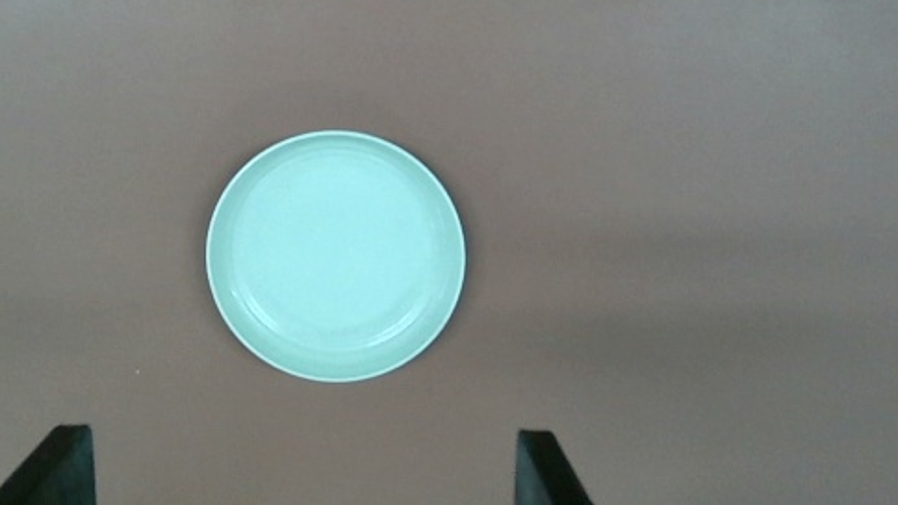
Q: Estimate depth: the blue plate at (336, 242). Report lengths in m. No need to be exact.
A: Roughly 0.57 meters.
